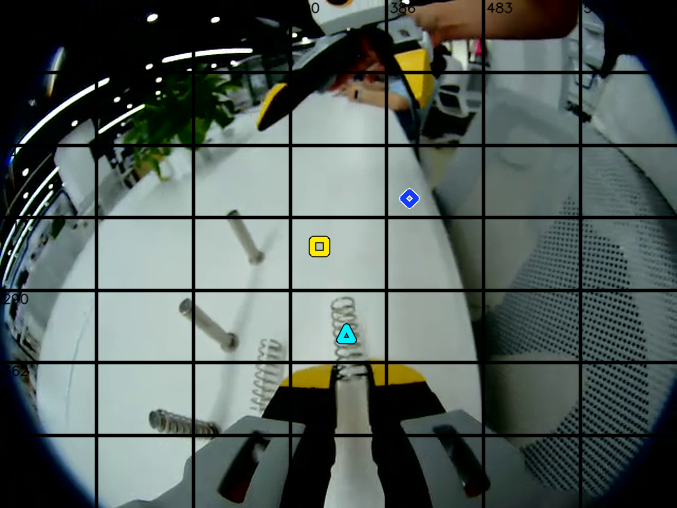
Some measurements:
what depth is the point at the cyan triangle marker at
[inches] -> Around 6.0 inches
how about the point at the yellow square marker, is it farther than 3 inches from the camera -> Yep
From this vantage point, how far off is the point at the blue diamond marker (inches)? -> Around 9.9 inches
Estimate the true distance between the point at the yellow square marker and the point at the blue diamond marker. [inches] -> Around 4.8 inches
